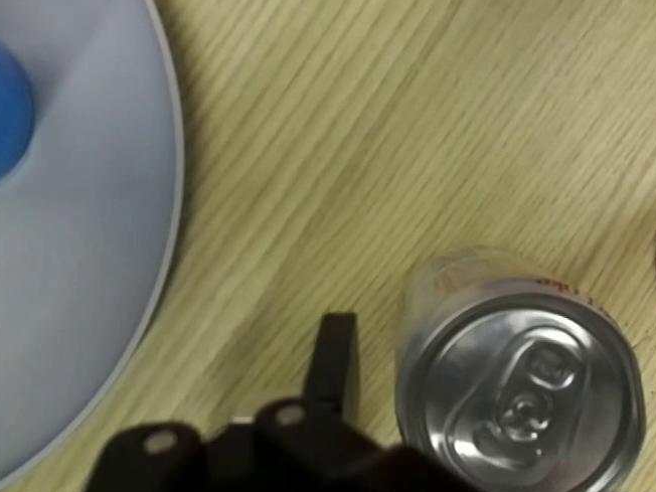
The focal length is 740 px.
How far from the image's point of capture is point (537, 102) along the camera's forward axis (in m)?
0.257

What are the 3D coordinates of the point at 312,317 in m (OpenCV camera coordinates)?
(-0.005, 0.026, 0.269)

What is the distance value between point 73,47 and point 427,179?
0.418 feet

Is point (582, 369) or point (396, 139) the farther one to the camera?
point (396, 139)

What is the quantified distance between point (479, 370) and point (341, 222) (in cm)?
11.7

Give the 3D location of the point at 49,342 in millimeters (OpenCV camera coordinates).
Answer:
(-96, 34, 270)

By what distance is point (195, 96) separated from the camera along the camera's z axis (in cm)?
26.5

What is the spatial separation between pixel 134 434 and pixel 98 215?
0.166 meters

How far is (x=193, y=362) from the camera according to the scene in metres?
0.274

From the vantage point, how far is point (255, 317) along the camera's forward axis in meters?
0.271

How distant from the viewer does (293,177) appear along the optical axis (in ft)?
0.870

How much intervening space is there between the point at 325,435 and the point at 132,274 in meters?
0.169

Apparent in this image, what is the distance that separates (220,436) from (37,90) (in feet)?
0.604

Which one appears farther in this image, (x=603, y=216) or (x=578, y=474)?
(x=603, y=216)

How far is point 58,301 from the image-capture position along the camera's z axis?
0.882 ft

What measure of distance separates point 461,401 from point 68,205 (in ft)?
0.547

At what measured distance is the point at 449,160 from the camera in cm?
26.1

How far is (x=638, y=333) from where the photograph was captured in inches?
10.28

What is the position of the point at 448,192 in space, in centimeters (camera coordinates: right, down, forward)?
(4.3, -1.9, 26.2)

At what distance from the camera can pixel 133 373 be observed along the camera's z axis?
0.276m

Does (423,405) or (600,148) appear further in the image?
(600,148)
